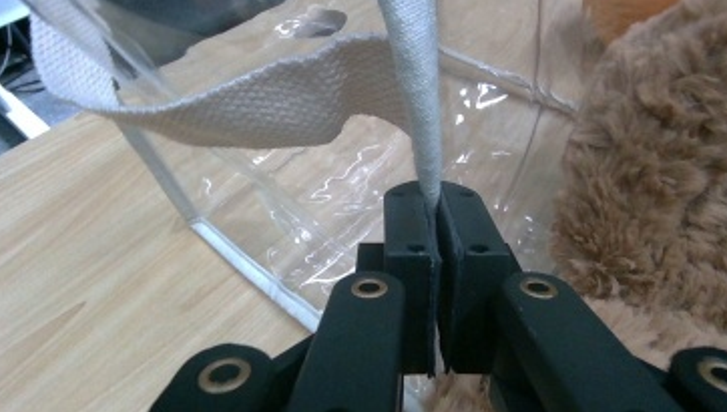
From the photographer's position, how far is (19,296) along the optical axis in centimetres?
27.8

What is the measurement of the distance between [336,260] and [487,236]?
0.19 m

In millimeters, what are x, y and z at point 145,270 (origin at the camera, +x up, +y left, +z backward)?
(-40, 136, -280)

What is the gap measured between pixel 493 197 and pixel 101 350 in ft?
0.81

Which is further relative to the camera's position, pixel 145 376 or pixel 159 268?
pixel 159 268

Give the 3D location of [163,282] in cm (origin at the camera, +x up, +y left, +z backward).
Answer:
(-4.7, 12.1, -27.2)

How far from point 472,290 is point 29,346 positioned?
0.918 ft

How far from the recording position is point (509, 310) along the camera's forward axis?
70 mm

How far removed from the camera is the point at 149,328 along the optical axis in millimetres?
252

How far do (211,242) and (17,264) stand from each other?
0.431 feet

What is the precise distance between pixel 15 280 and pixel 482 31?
41.7 cm

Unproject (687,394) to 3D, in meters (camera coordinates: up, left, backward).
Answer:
(-0.024, -0.042, -0.053)

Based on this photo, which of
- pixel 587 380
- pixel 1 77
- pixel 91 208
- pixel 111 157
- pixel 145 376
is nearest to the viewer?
pixel 587 380

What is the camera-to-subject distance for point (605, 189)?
0.17 meters

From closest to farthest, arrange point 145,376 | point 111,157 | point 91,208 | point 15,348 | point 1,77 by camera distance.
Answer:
point 145,376
point 15,348
point 91,208
point 111,157
point 1,77

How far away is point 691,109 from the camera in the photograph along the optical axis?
15.0 cm

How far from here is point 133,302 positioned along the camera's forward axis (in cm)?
26.5

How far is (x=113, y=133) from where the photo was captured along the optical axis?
0.38m

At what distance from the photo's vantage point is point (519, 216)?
0.885 ft

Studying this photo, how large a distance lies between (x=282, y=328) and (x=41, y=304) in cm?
15.3

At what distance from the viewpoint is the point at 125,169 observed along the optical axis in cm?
34.5

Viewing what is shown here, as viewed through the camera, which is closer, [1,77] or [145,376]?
[145,376]
